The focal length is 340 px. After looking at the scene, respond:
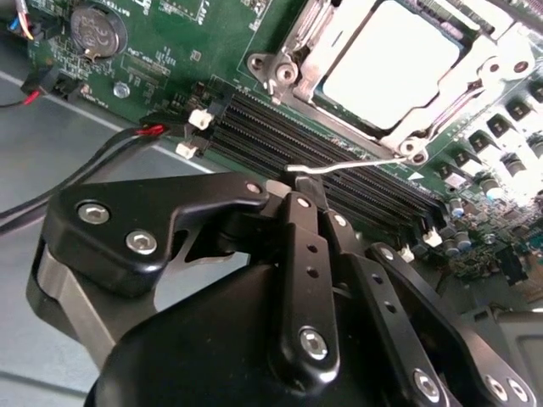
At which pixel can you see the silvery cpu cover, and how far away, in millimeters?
(307,51), 138 millimeters

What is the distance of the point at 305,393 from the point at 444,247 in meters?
0.187

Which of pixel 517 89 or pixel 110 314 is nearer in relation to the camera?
pixel 110 314

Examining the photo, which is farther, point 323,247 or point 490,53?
point 490,53

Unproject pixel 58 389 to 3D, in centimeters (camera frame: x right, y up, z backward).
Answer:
(-6.4, -5.6, -10.0)

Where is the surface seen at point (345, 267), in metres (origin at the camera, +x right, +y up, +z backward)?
(0.023, -0.020, -0.101)

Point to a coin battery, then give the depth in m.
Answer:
(96, 29), 0.139 m

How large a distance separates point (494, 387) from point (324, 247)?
51mm

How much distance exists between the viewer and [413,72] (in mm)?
136

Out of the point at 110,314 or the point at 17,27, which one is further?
the point at 17,27

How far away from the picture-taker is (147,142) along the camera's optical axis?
13.8 cm

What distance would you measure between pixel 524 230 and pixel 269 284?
0.193 metres

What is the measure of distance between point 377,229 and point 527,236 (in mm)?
91

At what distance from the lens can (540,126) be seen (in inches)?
5.83

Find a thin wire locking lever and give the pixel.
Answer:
(348,165)

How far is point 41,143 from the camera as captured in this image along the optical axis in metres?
0.148

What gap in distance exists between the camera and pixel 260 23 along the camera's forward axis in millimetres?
136

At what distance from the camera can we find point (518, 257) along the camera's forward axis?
20.8cm

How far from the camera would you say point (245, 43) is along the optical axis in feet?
0.468

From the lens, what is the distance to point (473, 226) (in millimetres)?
202
